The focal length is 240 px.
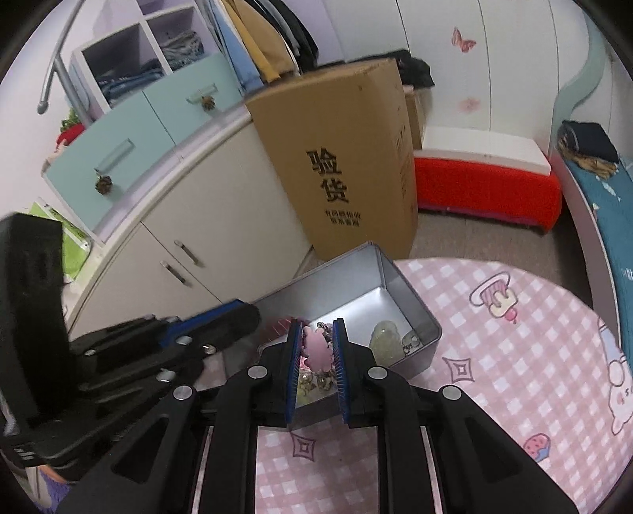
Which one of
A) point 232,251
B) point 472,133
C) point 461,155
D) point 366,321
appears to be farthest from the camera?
point 472,133

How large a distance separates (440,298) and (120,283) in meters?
0.67

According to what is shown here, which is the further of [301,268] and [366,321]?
[301,268]

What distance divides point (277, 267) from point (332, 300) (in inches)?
32.47

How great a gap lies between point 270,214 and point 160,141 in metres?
0.50

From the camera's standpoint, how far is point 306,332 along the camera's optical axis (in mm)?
132

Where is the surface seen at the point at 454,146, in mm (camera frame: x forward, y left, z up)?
(889, -619, 541)

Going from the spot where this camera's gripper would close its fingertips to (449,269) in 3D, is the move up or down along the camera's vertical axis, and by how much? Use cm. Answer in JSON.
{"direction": "up", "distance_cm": 3.2}

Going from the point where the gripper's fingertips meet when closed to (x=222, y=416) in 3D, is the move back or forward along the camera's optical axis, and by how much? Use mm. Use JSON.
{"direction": "back", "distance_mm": 73}

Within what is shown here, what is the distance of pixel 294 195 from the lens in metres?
0.96

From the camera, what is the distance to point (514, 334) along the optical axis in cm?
15.9

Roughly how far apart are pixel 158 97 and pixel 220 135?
265 mm

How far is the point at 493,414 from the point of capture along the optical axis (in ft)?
0.42

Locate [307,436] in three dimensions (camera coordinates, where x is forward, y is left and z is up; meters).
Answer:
(0.170, 0.008, -0.145)

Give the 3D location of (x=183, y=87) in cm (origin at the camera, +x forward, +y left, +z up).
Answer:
(55.3, 44.2, 58.6)

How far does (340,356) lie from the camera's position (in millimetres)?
92

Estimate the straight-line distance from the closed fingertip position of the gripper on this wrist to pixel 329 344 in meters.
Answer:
0.009

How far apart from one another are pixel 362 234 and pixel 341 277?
0.79 metres

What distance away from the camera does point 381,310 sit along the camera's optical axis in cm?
22.3

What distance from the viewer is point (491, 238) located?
0.99 metres

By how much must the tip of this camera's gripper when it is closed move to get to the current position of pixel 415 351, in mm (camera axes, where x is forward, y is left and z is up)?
(-3, -55, -13)

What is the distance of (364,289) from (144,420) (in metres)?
0.21

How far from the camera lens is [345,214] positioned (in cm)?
92.0

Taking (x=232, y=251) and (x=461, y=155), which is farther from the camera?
(x=461, y=155)

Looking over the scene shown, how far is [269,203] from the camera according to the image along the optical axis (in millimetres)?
907

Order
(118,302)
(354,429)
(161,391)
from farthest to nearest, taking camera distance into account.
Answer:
(118,302), (354,429), (161,391)

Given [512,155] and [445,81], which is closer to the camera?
[512,155]
